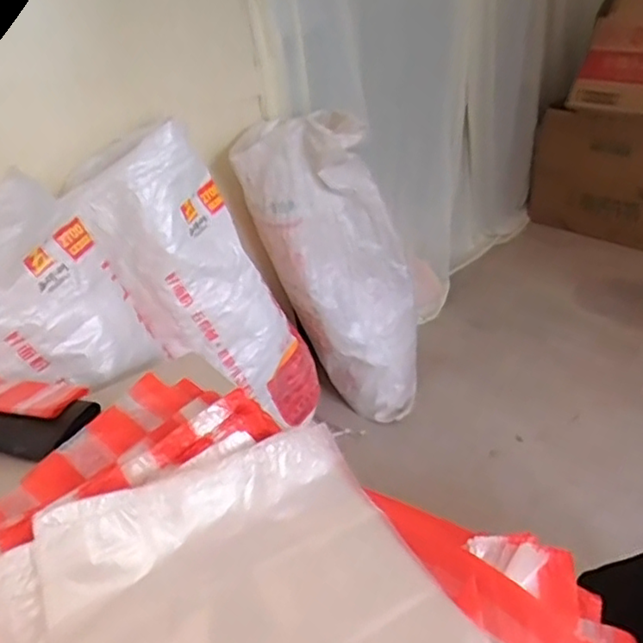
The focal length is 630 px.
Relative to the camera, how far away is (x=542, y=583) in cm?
48.1

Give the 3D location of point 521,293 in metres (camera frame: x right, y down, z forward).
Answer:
(0.564, -0.079, 1.759)

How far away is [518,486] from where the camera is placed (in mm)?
1209

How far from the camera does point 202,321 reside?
1108 millimetres

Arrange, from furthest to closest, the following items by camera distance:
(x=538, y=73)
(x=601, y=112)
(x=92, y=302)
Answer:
1. (x=538, y=73)
2. (x=601, y=112)
3. (x=92, y=302)

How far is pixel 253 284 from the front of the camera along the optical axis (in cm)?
114.6

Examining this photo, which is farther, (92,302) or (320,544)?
(92,302)

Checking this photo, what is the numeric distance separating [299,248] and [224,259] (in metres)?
0.195

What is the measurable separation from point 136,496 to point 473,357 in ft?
3.828

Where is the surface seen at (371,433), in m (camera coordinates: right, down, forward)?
(0.109, 0.242, 1.348)

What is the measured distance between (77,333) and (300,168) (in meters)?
0.500

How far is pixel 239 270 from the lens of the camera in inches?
44.37

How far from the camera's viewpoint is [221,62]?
1252 millimetres

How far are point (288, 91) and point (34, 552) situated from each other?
1.086 m

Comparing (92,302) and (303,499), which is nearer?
(303,499)

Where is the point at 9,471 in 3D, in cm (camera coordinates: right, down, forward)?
(-43.1, 20.7, 86.5)

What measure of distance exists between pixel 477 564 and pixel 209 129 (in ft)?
3.430

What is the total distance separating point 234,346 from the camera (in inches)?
45.35

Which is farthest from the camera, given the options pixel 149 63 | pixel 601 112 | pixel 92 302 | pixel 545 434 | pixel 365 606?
pixel 601 112

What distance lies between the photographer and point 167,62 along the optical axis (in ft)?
3.968

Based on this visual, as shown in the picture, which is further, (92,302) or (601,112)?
(601,112)

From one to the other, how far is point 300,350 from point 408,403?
304mm

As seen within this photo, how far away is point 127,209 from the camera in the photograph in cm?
100.1
